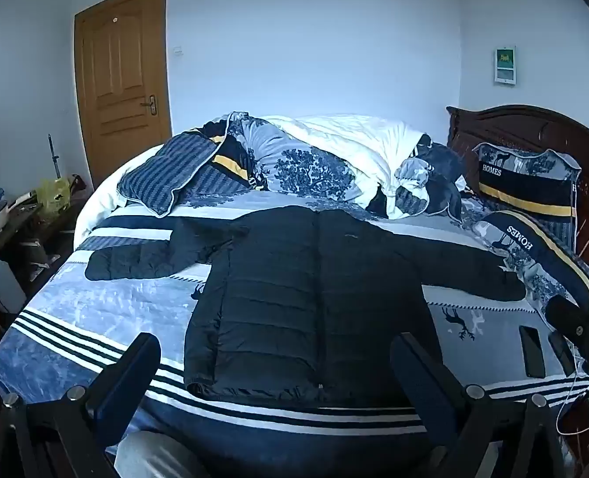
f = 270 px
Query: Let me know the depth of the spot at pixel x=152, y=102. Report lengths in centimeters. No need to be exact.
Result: ~183 cm
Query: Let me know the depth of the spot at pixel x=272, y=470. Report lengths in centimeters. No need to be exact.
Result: ~30 cm
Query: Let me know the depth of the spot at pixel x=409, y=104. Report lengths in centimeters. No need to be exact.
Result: ~187 cm
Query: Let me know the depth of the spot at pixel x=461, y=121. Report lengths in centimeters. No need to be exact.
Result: ~172 cm
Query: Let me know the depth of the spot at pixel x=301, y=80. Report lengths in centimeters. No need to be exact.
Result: ~182 cm
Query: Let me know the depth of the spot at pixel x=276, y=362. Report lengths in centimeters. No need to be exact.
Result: ~42 cm
